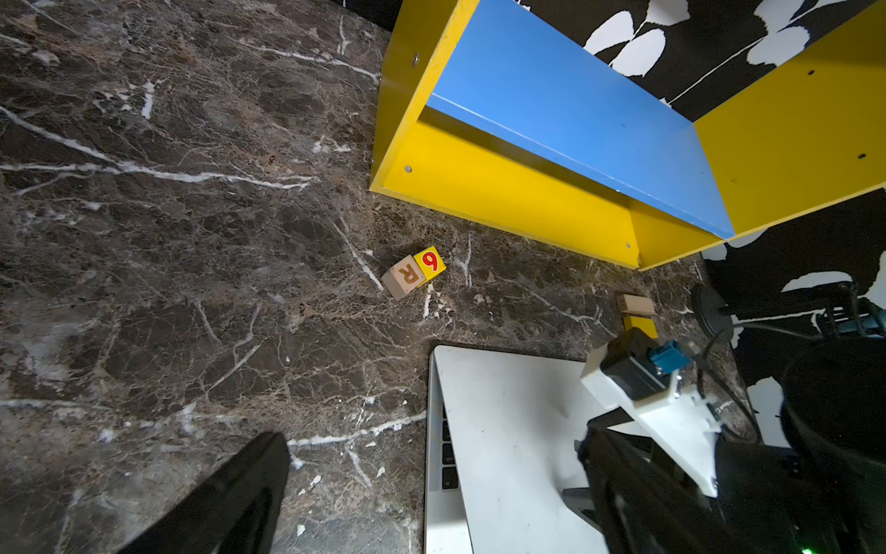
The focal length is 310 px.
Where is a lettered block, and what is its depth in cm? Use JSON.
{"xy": [404, 275], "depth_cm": 31.3}
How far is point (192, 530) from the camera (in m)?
0.061
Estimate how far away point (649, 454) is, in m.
0.214
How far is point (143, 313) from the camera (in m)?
0.236
